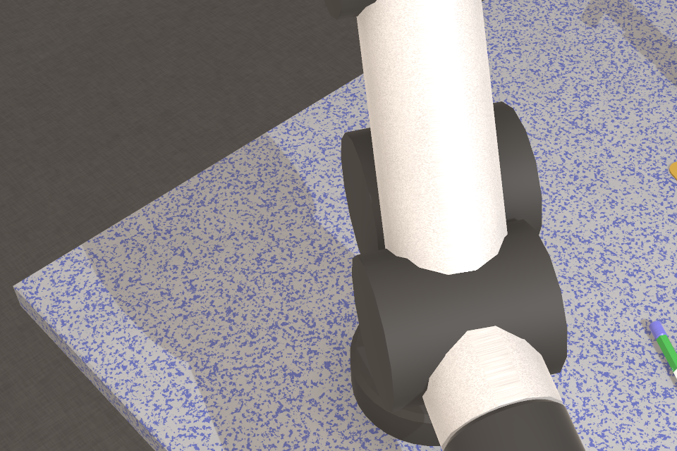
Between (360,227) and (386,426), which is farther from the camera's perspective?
(386,426)

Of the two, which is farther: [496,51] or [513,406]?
[496,51]

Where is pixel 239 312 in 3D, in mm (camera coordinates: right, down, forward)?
(-75, 66, 822)

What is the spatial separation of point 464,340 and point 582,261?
31.4 cm

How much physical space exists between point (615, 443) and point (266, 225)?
1.060 ft

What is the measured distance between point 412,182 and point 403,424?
0.219 metres

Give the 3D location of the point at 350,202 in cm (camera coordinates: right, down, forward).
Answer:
(0.7, -1.4, 66.1)

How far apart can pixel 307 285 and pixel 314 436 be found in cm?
13.7

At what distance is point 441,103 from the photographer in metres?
0.553

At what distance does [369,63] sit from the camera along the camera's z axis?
570 mm

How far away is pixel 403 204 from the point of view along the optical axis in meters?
0.567

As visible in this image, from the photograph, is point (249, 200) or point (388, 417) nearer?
point (388, 417)

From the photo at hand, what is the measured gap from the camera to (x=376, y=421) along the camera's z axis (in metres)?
0.737

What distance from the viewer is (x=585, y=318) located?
0.802m

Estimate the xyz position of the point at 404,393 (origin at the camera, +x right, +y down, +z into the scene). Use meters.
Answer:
(0.034, 0.087, 0.562)

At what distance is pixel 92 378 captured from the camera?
80.7 centimetres

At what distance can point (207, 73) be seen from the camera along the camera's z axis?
2.367 meters

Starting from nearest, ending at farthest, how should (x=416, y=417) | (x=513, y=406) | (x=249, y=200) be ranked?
(x=513, y=406) < (x=416, y=417) < (x=249, y=200)

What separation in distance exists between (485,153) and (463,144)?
15 mm

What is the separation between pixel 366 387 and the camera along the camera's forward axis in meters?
0.728

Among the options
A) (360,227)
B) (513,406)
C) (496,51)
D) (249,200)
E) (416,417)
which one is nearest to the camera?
(513,406)

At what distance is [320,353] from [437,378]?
0.800ft

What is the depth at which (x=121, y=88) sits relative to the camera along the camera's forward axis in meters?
2.345
